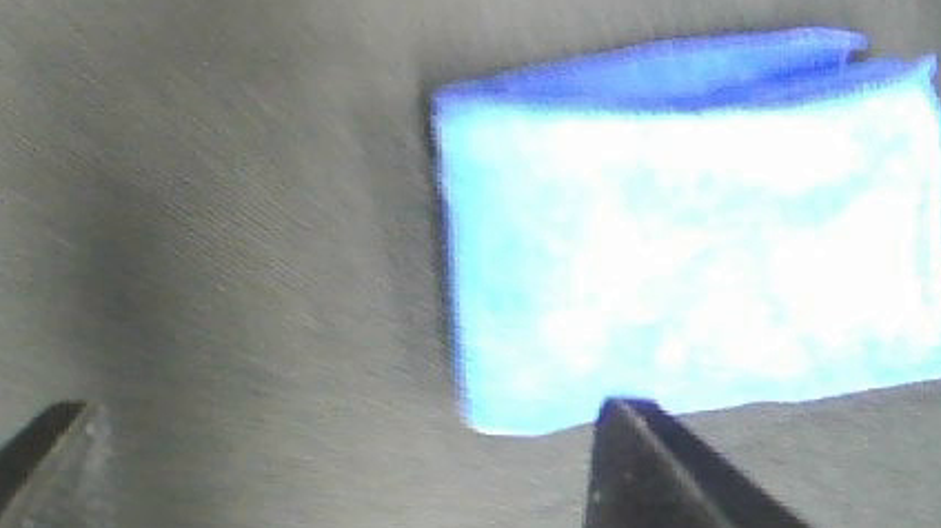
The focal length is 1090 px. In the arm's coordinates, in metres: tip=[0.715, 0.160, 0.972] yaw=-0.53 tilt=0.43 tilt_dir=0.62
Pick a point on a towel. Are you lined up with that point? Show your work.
Towel: at (702, 227)
Spot straight below the gripper: (197, 302)
Gap right in the image: about 0.154 m
Gap up in the image: about 0.029 m
Image right, in the arm's axes = (cos(yaw), sin(yaw)) = (cos(-0.53), sin(-0.53)) = (0.863, -0.506)
Image up, in the arm's axes = (-sin(yaw), cos(yaw)) = (0.506, 0.863)
Move = gap right * image right + gap up * image up = 0.154 * (0.863, -0.506) + 0.029 * (0.506, 0.863) = (0.148, -0.053) m
Goal = tip + move = (0.715, 0.160) + (0.148, -0.053) = (0.863, 0.107) m
Length of the move = sqrt(0.148^2 + (-0.053)^2) = 0.157 m
Lined up (within 0.02 m)? 0.157 >= 0.02, so no
